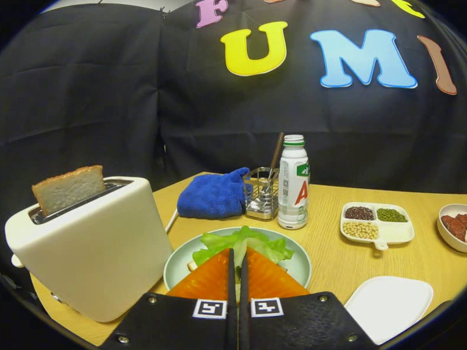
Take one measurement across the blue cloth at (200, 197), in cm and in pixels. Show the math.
True size ≈ 15.8 cm
Edge pixels: (177, 202), (243, 190)
Size in pixels = √((243 - 177)² + (202 - 190)²) = 67 px
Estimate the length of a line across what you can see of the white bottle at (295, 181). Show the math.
True size ≈ 5.6 cm
Edge pixels: (278, 181), (308, 182)
Size in pixels = √((308 - 278)² + (182 - 181)²) = 30 px
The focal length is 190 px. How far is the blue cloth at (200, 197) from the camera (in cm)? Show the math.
Distance from the camera = focal length × true size / size in pixels = 190 × 15.8 / 67 = 44.8 cm
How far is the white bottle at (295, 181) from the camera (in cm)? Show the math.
Distance from the camera = focal length × true size / size in pixels = 190 × 5.6 / 30 = 35.5 cm
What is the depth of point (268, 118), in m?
0.68
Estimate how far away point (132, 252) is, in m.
0.18
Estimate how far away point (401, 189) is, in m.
0.49
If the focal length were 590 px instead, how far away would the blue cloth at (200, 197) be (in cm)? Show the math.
Distance from the camera = focal length × true size / size in pixels = 590 × 15.8 / 67 = 139.1 cm
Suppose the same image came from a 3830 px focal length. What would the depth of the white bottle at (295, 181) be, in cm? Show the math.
Distance from the camera = focal length × true size / size in pixels = 3830 × 5.6 / 30 = 714.9 cm
